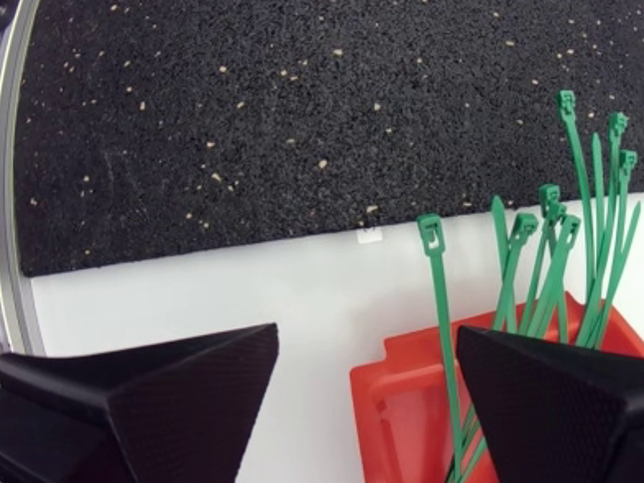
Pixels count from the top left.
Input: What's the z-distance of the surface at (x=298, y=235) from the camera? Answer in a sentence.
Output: The distance from the camera to the surface at (x=298, y=235) is 21.5cm.
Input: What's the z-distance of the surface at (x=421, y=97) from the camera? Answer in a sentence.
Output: The distance from the camera to the surface at (x=421, y=97) is 20.8cm.
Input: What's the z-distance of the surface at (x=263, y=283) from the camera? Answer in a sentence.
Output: The distance from the camera to the surface at (x=263, y=283) is 22.9cm.
